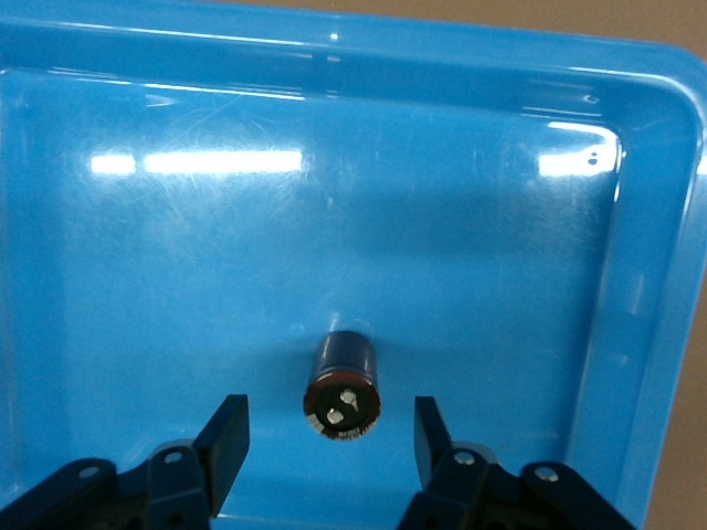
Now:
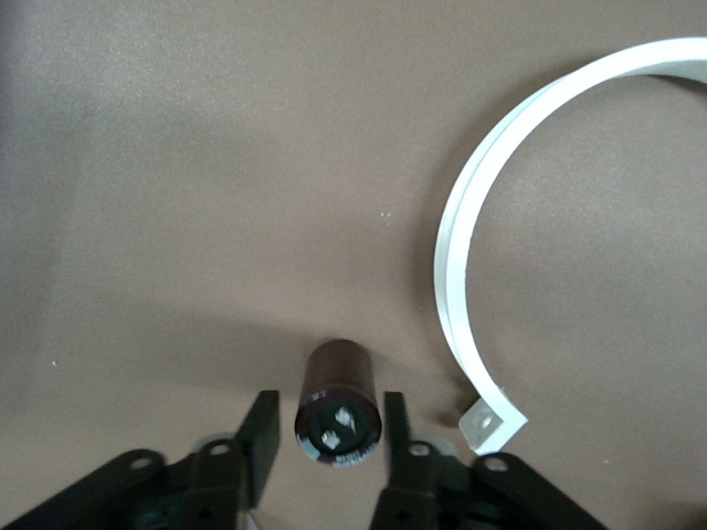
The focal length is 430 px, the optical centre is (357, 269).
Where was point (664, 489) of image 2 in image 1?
out of view
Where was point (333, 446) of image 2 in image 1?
moved
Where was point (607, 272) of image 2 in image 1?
out of view
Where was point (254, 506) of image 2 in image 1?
on the gripper
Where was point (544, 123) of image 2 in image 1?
out of view
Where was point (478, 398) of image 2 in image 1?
out of view
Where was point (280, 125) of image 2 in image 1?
out of view
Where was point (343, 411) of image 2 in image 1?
moved
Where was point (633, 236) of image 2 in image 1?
out of view
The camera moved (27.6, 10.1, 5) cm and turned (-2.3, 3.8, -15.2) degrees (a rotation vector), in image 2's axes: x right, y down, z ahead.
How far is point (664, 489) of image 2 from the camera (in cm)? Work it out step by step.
In image 1: out of view, so can't triangulate
Depth by eye ≈ 20.7 cm
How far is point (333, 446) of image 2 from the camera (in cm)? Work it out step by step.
In image 1: it moved, so can't triangulate
Depth by eye ≈ 14.4 cm
